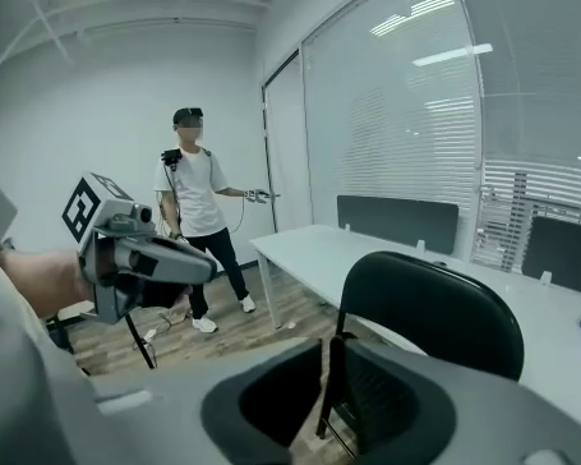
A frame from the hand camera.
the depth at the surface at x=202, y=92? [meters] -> Depth: 2.084 m.
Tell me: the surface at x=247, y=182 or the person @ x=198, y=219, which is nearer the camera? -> It's the person @ x=198, y=219.
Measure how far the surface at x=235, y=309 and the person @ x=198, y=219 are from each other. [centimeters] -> That's roughly 95.5 cm.
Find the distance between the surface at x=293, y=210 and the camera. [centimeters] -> Maybe 200.8 cm.
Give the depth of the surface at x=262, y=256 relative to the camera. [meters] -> 1.338 m from the camera.
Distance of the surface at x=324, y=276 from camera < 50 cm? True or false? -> False.
